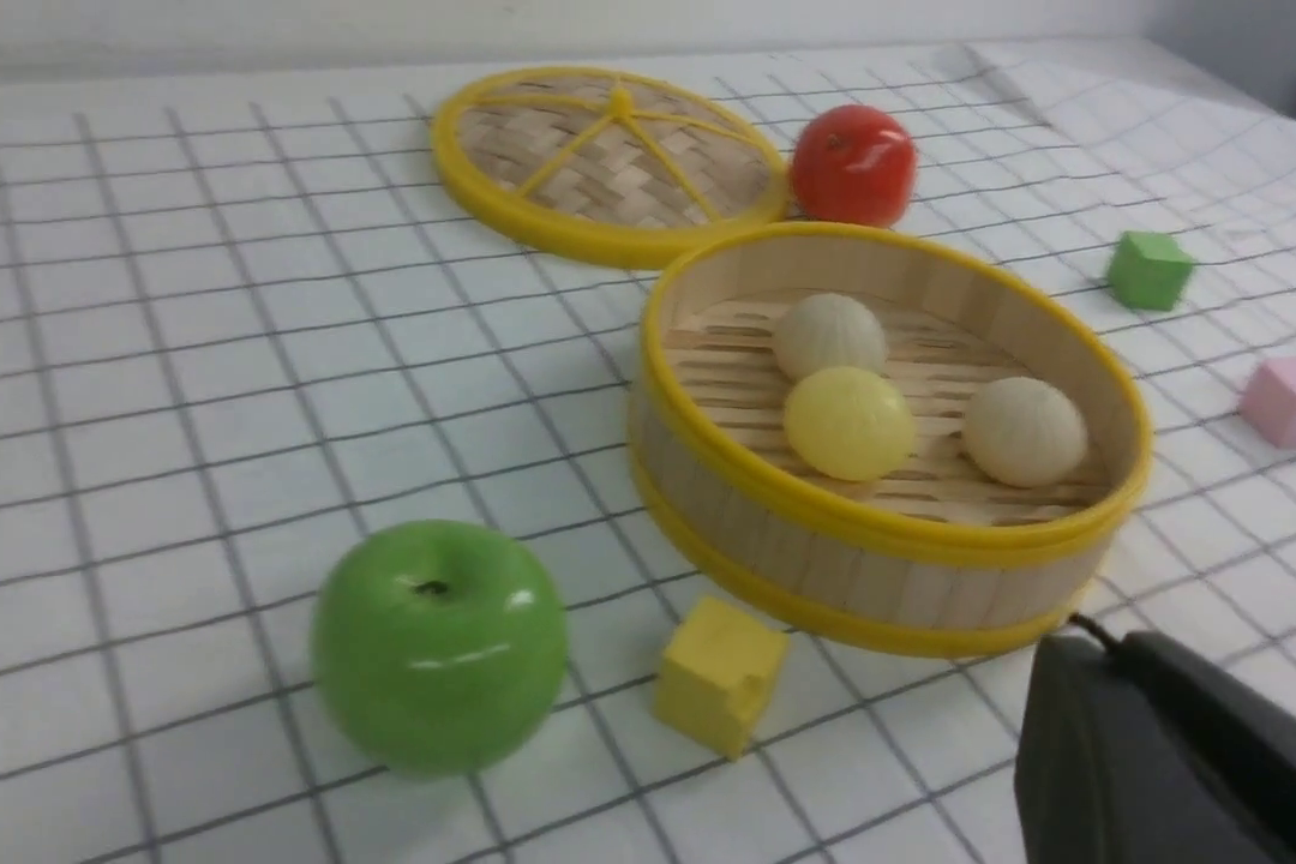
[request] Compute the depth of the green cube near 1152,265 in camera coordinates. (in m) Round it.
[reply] The camera is 0.64 m from the green cube near 1152,265.
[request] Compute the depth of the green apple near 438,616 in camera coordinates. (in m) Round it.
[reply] The camera is 0.32 m from the green apple near 438,616.
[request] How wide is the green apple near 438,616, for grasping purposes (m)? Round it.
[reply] Just about 0.08 m.
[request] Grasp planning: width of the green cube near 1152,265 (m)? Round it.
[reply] Around 0.04 m, I'd say.
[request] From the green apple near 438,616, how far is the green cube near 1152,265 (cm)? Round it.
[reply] I'd say 50 cm.
